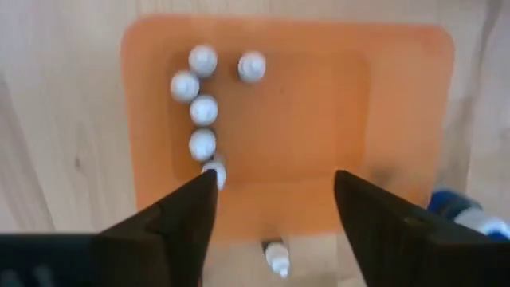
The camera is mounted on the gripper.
[request] Out of reach or not: with a 8 cm straight-line reach from the fingertips, is the sixth tiny bottle out of reach?
a: Yes
b: No
[reply] a: Yes
[request] Going sideways, which direction moves the gripper away from the translucent orange plastic tray at [319, 104]: right or left?
a: left
b: right
[reply] a: left
[request] On the screen, to get to the sixth tiny bottle, which vertical direction does the translucent orange plastic tray at [319, 104] need to take?
a: down
b: up
[reply] a: down
